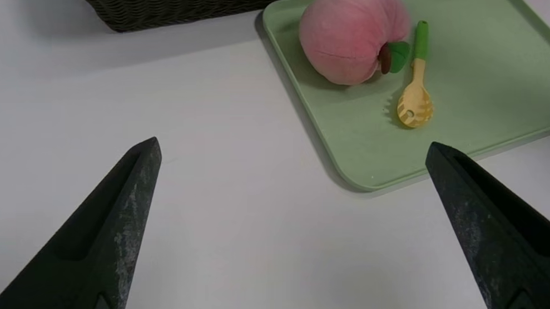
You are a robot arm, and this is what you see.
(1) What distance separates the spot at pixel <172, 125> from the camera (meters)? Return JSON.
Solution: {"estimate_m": 0.358}
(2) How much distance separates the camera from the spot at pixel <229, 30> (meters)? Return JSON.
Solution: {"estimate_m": 0.431}
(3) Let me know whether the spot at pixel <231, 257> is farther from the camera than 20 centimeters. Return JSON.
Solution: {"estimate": true}
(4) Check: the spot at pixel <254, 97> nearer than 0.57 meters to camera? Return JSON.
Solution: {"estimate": true}
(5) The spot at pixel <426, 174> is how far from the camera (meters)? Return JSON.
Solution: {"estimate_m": 0.369}
